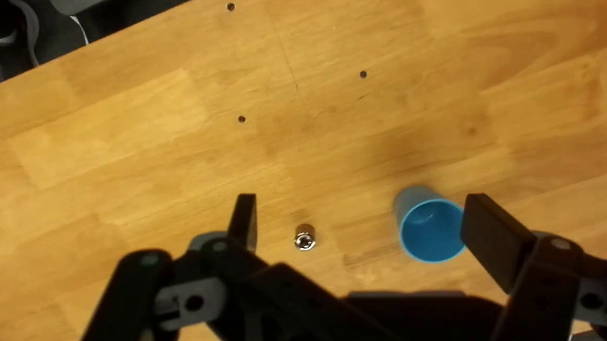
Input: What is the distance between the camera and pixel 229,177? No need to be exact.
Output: 20 in.
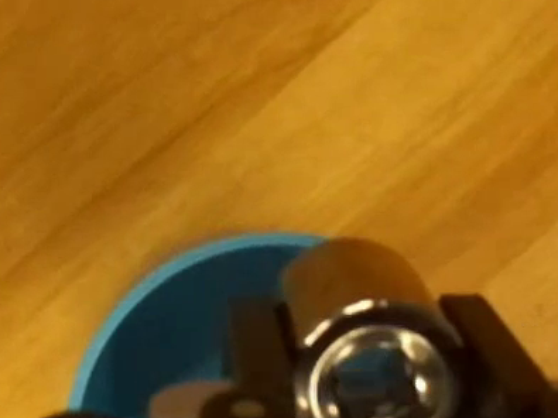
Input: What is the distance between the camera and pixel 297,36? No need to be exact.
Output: 10 in.
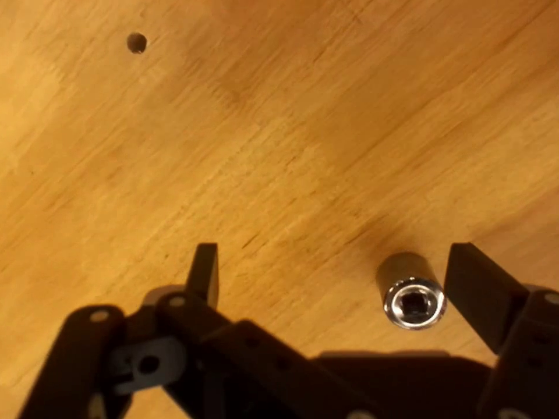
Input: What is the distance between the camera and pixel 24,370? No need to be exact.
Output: 10 in.
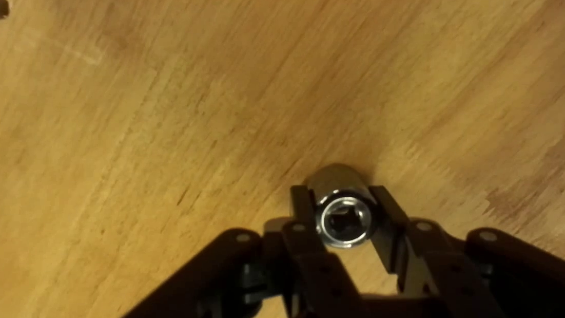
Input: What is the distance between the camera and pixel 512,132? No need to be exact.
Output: 6 in.
